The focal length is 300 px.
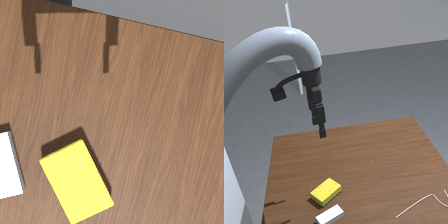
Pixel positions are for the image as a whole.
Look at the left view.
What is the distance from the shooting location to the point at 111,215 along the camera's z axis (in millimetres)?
451

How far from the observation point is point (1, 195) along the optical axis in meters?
0.406

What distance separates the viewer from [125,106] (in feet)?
1.497

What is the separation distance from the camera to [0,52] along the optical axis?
0.433 metres

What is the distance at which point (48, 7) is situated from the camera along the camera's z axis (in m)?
0.444

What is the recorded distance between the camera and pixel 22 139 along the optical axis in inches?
17.14
